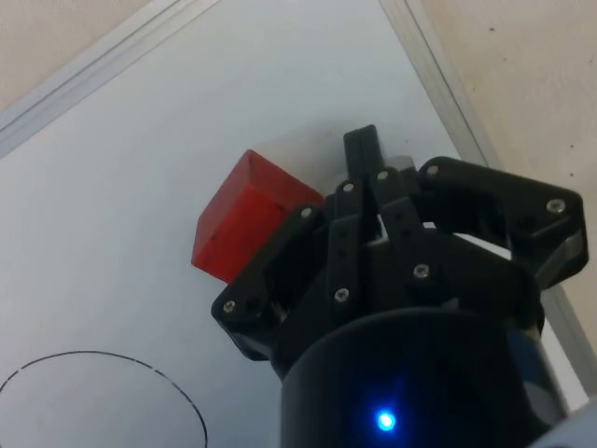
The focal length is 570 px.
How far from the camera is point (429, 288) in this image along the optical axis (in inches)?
5.17

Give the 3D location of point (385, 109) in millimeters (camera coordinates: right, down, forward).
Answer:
(44, -63, 290)

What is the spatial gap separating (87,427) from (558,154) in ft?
1.105

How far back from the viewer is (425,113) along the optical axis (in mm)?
293

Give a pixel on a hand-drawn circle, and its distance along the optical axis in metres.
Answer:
(93,402), 0.365 metres

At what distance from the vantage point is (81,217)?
0.304 m

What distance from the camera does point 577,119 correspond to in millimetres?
313

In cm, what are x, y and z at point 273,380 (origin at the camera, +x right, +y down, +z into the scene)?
(-1.7, 9.5, 36.9)

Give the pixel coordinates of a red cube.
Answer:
(243, 217)

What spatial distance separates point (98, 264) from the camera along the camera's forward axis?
0.318m

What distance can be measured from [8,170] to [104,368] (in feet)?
0.439

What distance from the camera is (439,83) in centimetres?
29.0

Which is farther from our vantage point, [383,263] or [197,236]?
[197,236]

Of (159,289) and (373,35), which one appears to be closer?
(373,35)

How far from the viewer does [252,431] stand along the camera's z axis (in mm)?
390

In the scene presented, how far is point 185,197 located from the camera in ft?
0.994

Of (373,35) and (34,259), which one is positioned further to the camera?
(34,259)

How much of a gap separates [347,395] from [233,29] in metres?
0.205

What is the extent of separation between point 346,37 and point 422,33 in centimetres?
3.9
